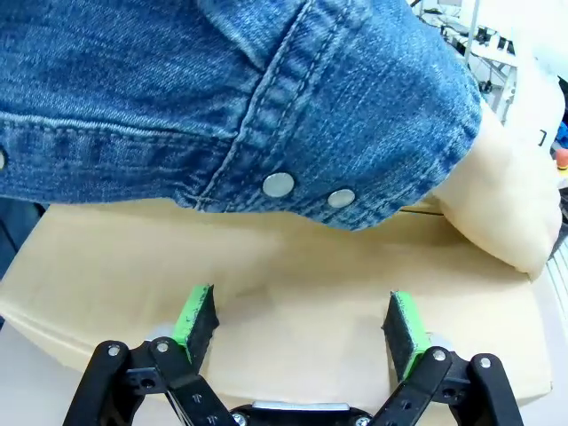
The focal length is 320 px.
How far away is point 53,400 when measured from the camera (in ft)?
0.64

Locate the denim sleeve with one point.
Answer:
(223, 98)

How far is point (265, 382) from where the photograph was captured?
0.406 feet

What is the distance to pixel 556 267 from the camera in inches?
17.41

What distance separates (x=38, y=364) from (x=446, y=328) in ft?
1.09

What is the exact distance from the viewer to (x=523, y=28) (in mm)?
384

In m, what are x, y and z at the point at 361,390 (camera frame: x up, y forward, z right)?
(-0.072, 0.120, 0.032)

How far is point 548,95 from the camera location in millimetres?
395

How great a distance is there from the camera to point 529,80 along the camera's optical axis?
1.348ft

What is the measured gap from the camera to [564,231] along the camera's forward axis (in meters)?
0.42

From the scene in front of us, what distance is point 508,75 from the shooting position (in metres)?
1.43

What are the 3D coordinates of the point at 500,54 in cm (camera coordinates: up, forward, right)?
(80.7, 119.3, 106.6)
